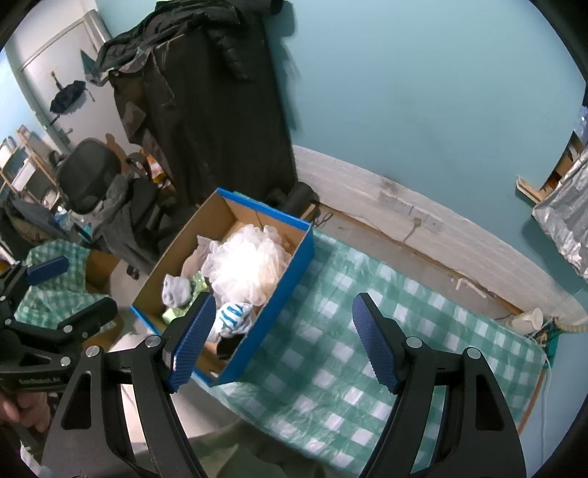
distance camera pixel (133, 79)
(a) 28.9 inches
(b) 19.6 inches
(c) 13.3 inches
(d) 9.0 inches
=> (a)
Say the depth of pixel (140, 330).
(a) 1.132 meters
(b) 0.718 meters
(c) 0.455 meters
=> (a)
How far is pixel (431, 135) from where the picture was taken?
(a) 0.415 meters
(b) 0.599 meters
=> (b)
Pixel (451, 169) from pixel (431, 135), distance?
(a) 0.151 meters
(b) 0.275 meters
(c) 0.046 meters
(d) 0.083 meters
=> (a)
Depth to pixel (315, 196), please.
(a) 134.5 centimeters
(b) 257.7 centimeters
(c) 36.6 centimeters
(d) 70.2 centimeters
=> (a)
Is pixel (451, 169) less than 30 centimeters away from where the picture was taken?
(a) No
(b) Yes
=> (a)
